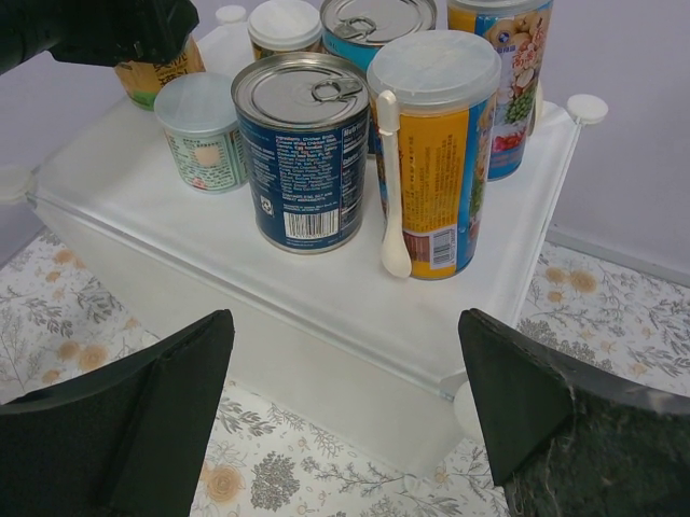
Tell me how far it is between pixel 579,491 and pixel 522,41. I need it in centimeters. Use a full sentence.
A string stretched from pixel 579,491 to pixel 522,41 would measure 26.6cm.
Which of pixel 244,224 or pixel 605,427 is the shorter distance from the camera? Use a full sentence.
Of pixel 244,224 and pixel 605,427, the shallower in depth is pixel 605,427.
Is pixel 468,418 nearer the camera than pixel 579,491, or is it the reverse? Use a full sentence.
Looking at pixel 468,418 and pixel 579,491, the camera sits closer to pixel 579,491.
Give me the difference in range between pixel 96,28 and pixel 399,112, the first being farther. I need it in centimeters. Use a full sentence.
Seen from the camera, pixel 96,28 lies further off than pixel 399,112 by about 7.4cm.
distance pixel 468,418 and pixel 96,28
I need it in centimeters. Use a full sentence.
The 3D distance between pixel 468,418 and pixel 96,28 comes to 33.5cm.
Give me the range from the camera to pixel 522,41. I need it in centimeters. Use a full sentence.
The z-distance from the camera to pixel 522,41 is 25.9cm.
